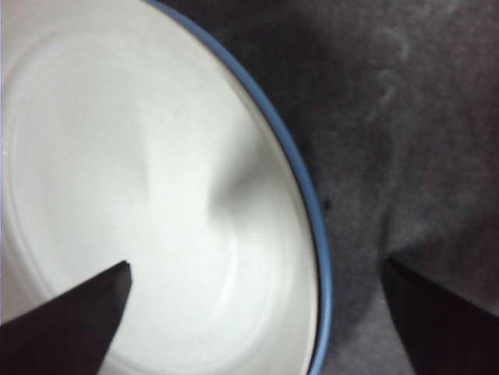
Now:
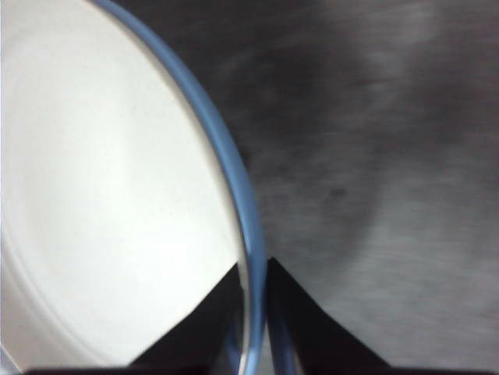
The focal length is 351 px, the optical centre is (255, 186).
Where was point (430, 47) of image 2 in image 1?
[448, 25]
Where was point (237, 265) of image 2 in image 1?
moved
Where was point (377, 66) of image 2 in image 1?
[378, 50]
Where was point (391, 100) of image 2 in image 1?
[395, 94]
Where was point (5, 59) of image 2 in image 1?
out of view
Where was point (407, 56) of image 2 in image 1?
[417, 37]
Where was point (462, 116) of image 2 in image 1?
[487, 117]
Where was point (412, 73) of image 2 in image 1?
[422, 59]
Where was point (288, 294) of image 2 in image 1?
on the gripper
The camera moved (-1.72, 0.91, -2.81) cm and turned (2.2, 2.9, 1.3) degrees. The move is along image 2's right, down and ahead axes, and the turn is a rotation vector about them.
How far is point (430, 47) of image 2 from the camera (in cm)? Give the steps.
Match in image 1: (448, 25)
Lens distortion: small
Without the rotation = (448, 25) rotated by (-2.2, -2.9, -1.3) degrees = (419, 41)
Disparity in x = 419 - 430 = -11 px
Pixels from centre = 419 - 255 = 164 px
Depth = (focal length * move right - pixels from centre * move ahead) / disparity = (351 * (-1.72) - 164 * (-2.81)) / (-11) = (-603.72 - (-460.84)) / (-11) = -142.88 / (-11) = 13.0 cm
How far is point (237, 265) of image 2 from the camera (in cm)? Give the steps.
Match in image 1: it moved, so can't triangulate
Estimated depth ~ 11.3 cm
